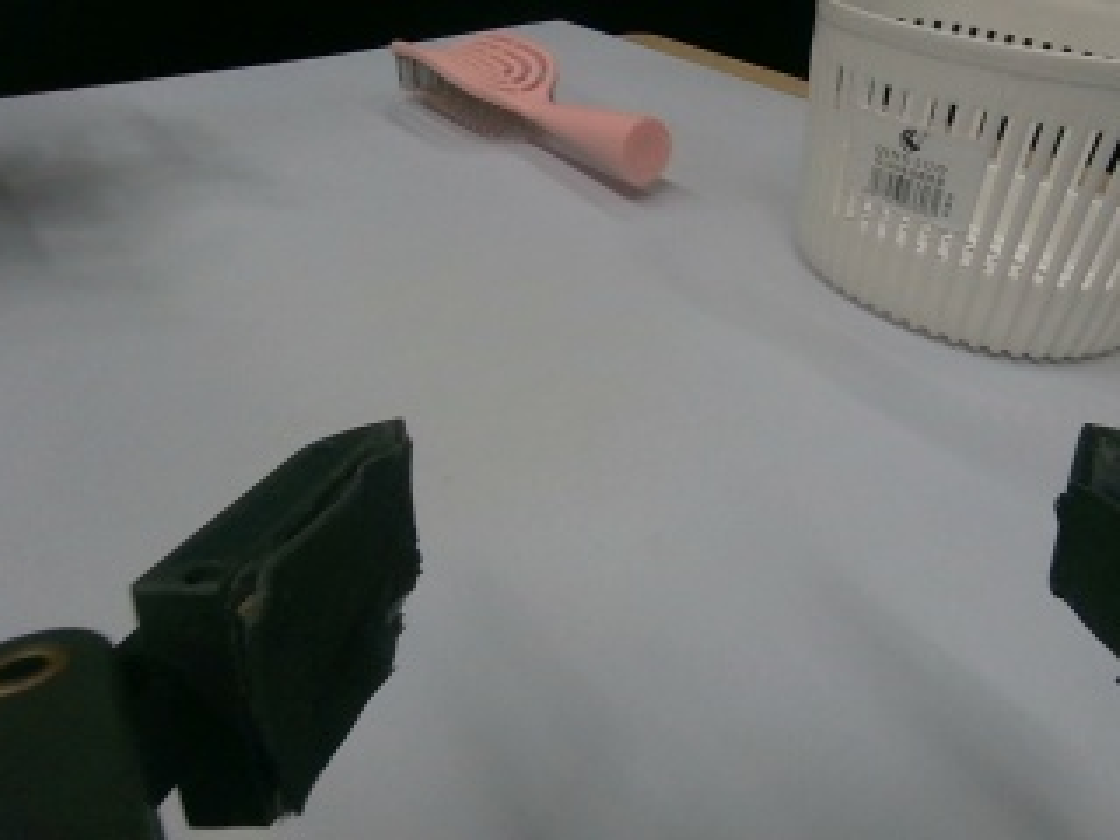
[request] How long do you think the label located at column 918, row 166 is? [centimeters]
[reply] 4 cm.
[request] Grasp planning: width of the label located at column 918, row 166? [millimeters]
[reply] 26 mm.
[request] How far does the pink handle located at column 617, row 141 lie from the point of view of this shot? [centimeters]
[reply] 35 cm.
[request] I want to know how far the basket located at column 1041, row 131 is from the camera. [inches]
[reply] 9 in.
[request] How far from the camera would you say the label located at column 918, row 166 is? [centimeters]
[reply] 25 cm.
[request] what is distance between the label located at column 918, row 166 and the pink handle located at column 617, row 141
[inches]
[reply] 6 in.
